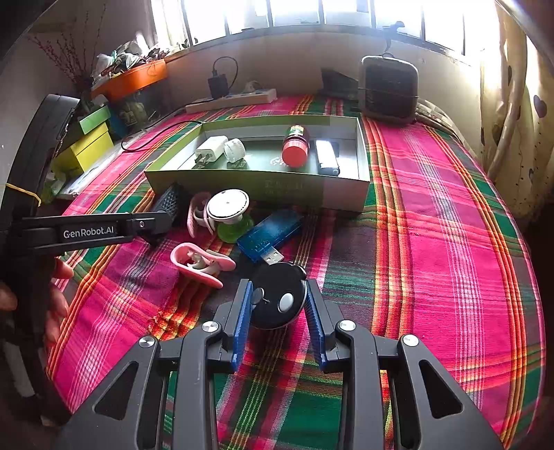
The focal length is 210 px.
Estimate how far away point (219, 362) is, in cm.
6.2
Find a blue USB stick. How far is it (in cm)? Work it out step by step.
Position in the image: (272, 234)
Edges: (248, 258), (301, 218)
Apparent size = √((301 − 248)² + (258 − 218)²) = 66 px
True size ≈ 5.1 cm
Distance from the camera = focal length × true size ÷ apparent size = 210 × 5.1 ÷ 66 = 16.2 cm
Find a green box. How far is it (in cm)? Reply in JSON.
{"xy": [346, 199], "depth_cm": 17.3}
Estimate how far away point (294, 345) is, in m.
0.114
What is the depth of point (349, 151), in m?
0.245
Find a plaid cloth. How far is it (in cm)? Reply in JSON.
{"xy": [433, 208], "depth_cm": 17.3}
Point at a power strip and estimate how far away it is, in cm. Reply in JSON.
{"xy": [232, 99], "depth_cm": 46.4}
